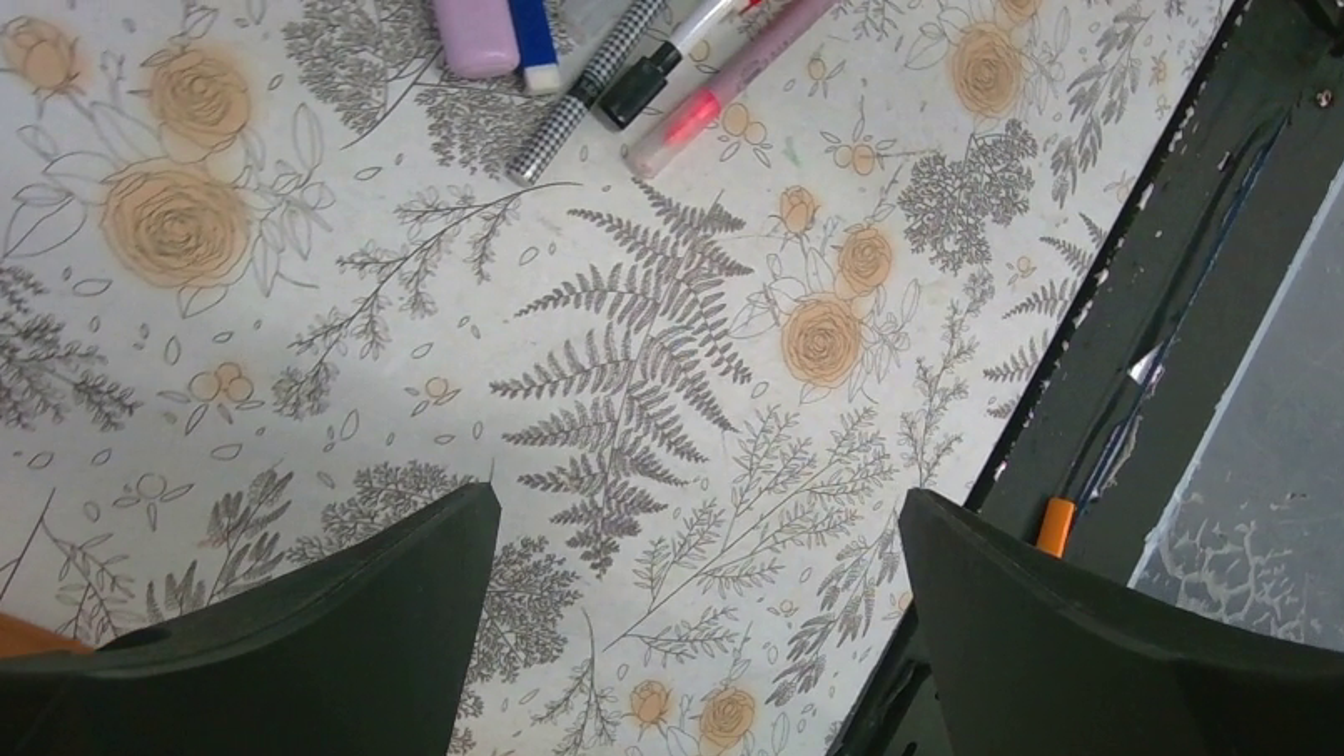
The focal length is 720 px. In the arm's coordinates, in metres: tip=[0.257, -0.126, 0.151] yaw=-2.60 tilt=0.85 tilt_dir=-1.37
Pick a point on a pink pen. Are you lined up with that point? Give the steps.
Pink pen: pixel (675, 132)
Where the gripper would land if lowered straight down: (575, 428)
Error right in the image ≈ 0.036 m
Error up in the image ≈ 0.112 m
Image right, in the arm's axes = (cos(yaw), sin(yaw)) = (cos(-2.60), sin(-2.60)) = (-0.857, -0.516)
Image up, in the arm's axes = (-sin(yaw), cos(yaw)) = (0.516, -0.857)
Move = error right * image right + error up * image up = 0.036 * (-0.857, -0.516) + 0.112 * (0.516, -0.857) = (0.027, -0.115) m
New position = tip + move = (0.257, -0.126) + (0.027, -0.115) = (0.284, -0.241) m
Distance to move = sqrt(0.027^2 + (-0.115)^2) = 0.118 m
Lined up (within 0.02 m)? 0.118 >= 0.02, so no
